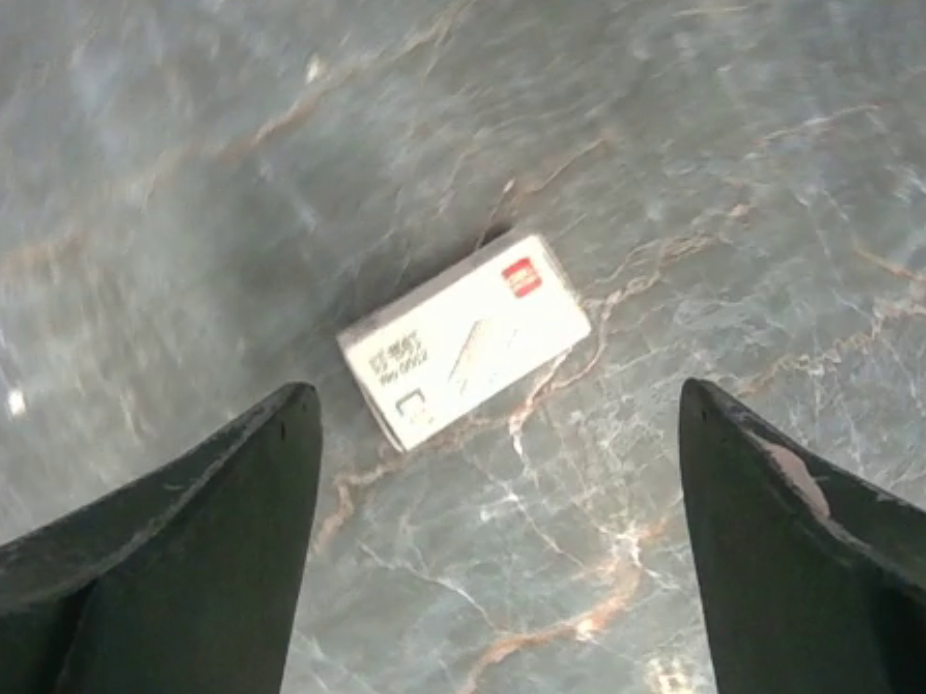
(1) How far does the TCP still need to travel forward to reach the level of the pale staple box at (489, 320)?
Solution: 53 millimetres.
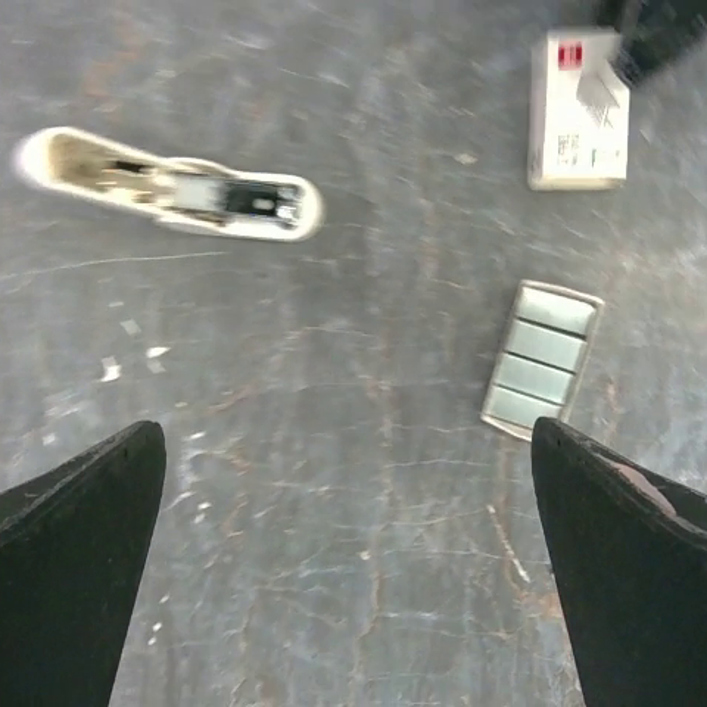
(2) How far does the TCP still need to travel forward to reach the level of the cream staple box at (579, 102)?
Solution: 142 millimetres.
